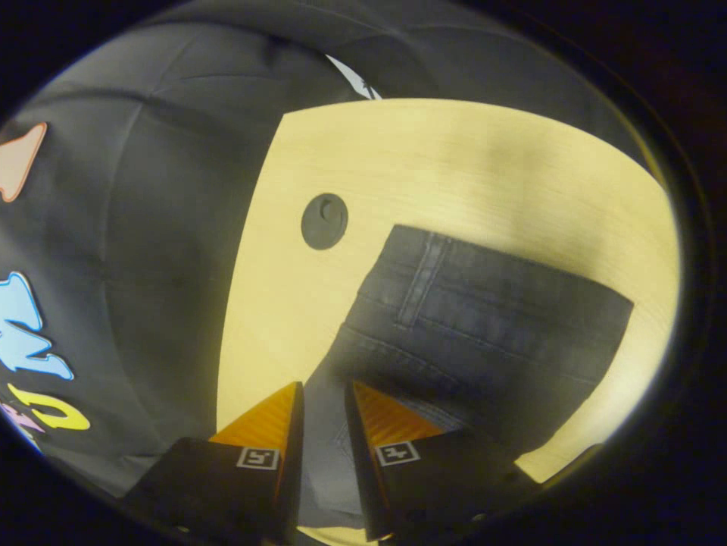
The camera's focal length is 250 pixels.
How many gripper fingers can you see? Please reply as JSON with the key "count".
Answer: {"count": 2}
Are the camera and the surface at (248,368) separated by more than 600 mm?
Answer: no
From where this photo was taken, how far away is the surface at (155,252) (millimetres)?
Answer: 295 mm
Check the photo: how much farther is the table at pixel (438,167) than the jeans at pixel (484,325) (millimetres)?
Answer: 44 mm
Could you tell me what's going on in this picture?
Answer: A gripper with two orange-backed fingers is reaching over a folded pair of dark jeans on a light wooden tabletop, with colourful letter shapes on a black surface to the left.
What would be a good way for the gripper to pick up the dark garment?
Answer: Pinch a thick folded edge firmly and lift slowly so that the garment stays folded.
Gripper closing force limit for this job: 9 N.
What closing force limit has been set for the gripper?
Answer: The gripper's closing force limit is 9 N.
